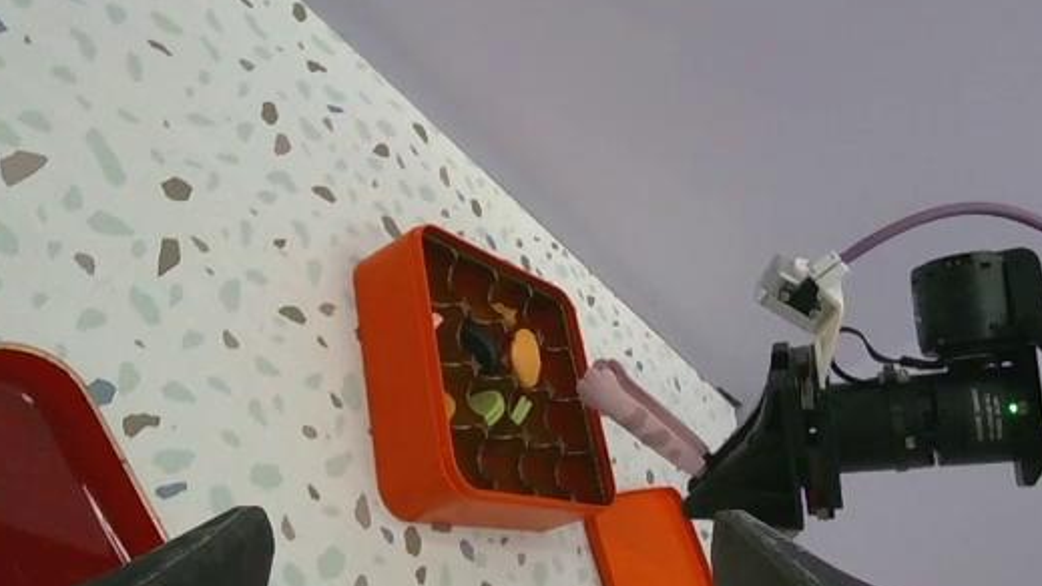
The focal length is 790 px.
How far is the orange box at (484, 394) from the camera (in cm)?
53.4
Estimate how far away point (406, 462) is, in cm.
45.7
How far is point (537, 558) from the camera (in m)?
0.572
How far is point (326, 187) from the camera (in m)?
0.528
